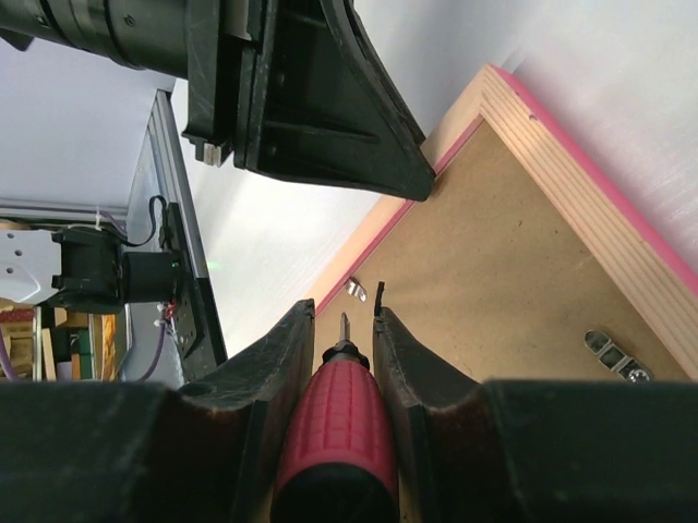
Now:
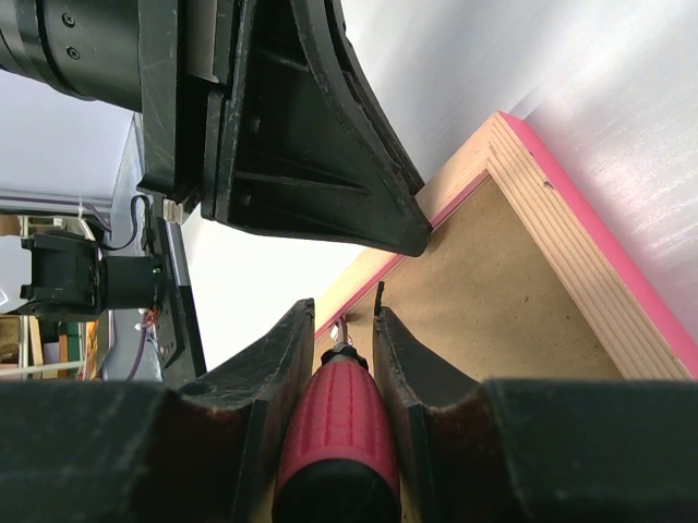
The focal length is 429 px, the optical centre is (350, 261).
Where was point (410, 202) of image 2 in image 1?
[415, 148]
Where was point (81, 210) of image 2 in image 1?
[98, 218]
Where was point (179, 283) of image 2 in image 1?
[197, 276]
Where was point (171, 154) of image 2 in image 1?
[208, 103]
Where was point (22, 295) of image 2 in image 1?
[53, 285]
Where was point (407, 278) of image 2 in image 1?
[414, 225]
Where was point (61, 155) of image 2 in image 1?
[80, 164]
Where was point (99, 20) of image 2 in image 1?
out of view
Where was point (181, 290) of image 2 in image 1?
[199, 282]
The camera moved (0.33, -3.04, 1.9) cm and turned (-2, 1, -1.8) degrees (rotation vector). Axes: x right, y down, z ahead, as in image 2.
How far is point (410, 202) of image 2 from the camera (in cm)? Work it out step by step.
Same point in image 1: (415, 148)
Lens distortion: small
Corrected for the turn = (415, 148) rotated by (2, -1, 1.8) degrees = (412, 134)
Parallax in y = 134 - 202 = -68 px
Pixels from centre = 134 - 261 = -127 px
Depth = (focal length · move down - pixels from centre · move ahead) / parallax = (429 · (-3.04) - (-127) · 1.9) / (-68) = (-1304.16 - (-241.3)) / (-68) = -1062.86 / (-68) = 15.6 cm
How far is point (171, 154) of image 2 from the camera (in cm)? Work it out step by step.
Same point in image 1: (208, 103)
Lens distortion: small
Corrected for the turn = (208, 103) rotated by (2, -1, 1.8) degrees = (203, 80)
Parallax in y = 80 - 154 = -74 px
Pixels from centre = 80 - 261 = -181 px
Depth = (focal length · move down - pixels from centre · move ahead) / parallax = (429 · (-3.04) - (-181) · 1.9) / (-74) = (-1304.16 - (-343.9)) / (-74) = -960.26 / (-74) = 13.0 cm
